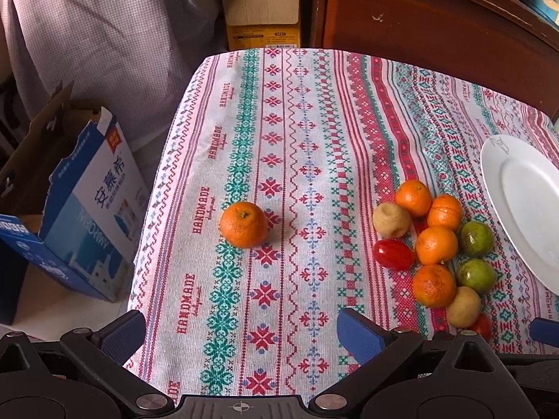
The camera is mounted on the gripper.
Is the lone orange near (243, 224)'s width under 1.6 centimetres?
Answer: no
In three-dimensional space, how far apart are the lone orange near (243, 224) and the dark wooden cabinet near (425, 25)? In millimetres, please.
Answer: 346 millimetres
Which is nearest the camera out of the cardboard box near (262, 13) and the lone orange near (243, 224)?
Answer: the lone orange
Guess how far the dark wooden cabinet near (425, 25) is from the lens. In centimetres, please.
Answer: 25.8 centimetres
